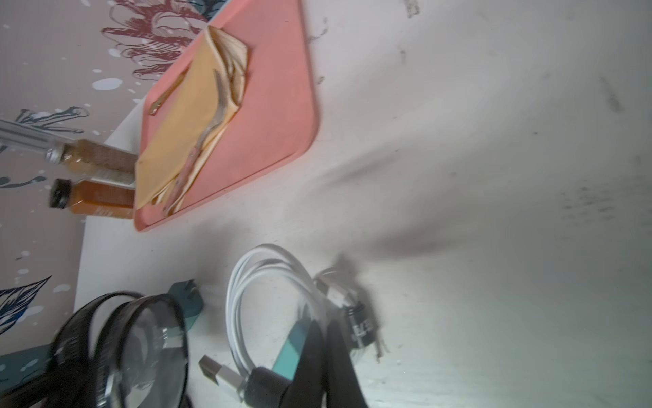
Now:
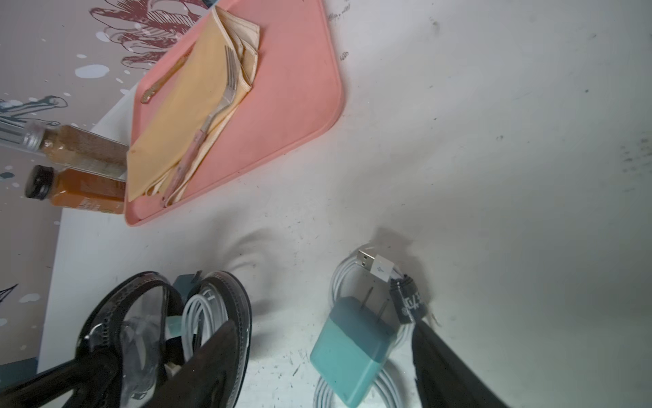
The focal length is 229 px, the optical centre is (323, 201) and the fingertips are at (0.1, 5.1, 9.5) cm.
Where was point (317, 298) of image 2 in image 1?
[287, 314]
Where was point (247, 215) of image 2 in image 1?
[233, 229]
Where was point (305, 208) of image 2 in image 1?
[281, 228]
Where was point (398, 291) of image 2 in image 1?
[351, 317]
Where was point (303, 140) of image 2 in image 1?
[281, 162]
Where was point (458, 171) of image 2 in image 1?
[413, 204]
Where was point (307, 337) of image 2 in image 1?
[277, 348]
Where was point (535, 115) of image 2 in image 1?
[486, 154]
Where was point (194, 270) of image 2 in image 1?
[188, 278]
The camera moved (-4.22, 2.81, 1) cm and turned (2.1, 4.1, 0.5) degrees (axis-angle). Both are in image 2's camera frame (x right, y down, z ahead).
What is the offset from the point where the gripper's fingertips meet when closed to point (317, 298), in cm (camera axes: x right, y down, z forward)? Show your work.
Same point in image 1: (287, 314)
Lens distortion: small
Corrected for the turn = (287, 314) rotated by (-2.1, -4.1, -0.5) degrees = (270, 327)
Parallax in x = 270 - 317 = -47 px
Pixels from centre = 270 - 323 = -53 px
Depth = (focal length * move right - pixels from centre * move ahead) / parallax = (229 * (-4.22) - (-53) * 1) / (-47) = (-966.38 - (-53)) / (-47) = -913.38 / (-47) = 19.4 cm
Right of the camera ≈ -0.5 cm
Down from the camera ≈ 7.7 cm
From the fingertips = (right, down, depth) - fingertips = (-0.5, 7.7, 19.4) - (0.1, 5.1, 9.5) = (-0.6, 2.6, 9.9) cm
Between the fingers? no
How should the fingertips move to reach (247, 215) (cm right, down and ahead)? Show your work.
Same point in image 1: (233, 229)
Lens distortion: small
Corrected for the turn = (233, 229) rotated by (-2.1, -4.1, -0.5) degrees = (213, 239)
Parallax in x = 213 - 247 = -34 px
Pixels from centre = 213 - 323 = -110 px
Depth = (focal length * move right - pixels from centre * move ahead) / parallax = (229 * (-4.22) - (-110) * 1) / (-34) = (-966.38 - (-110)) / (-34) = -856.38 / (-34) = 25.2 cm
Right of the camera ≈ -8.5 cm
Down from the camera ≈ 1.4 cm
From the fingertips = (right, down, depth) - fingertips = (-8.5, 1.4, 25.2) - (0.1, 5.1, 9.5) = (-8.6, -3.7, 15.7) cm
Between the fingers? no
